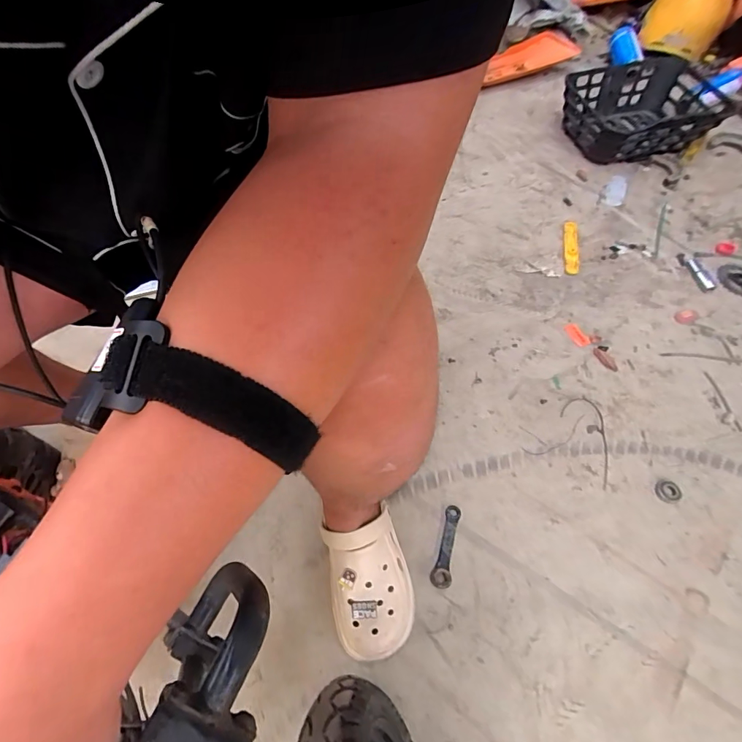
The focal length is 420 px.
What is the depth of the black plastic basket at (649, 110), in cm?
104.2
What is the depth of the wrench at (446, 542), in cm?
65.9
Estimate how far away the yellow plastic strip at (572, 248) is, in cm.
92.0
